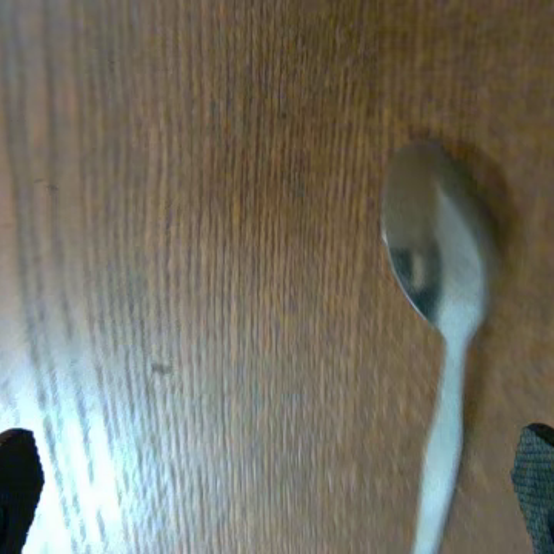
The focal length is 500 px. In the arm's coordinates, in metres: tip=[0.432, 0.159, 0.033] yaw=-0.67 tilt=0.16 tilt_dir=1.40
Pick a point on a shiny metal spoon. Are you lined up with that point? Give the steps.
Shiny metal spoon: pixel (436, 223)
Where the gripper would land: (289, 360)
Offset right in the picture: about 0.034 m
Offset up in the picture: about 0.038 m
Picture right, in the arm's axes = (cos(yaw), sin(yaw)) = (cos(-0.67), sin(-0.67)) = (0.784, -0.621)
Picture up, in the arm's axes = (-sin(yaw), cos(yaw)) = (0.621, 0.784)
Move = offset right * picture right + offset up * picture up = 0.034 * (0.784, -0.621) + 0.038 * (0.621, 0.784) = (0.050, 0.009) m
Target = tip + move = (0.432, 0.159) + (0.050, 0.009) = (0.482, 0.168) m
Distance to move = sqrt(0.050^2 + 0.009^2) = 0.051 m
Lined up (within 0.02 m)? 0.051 >= 0.02, so no
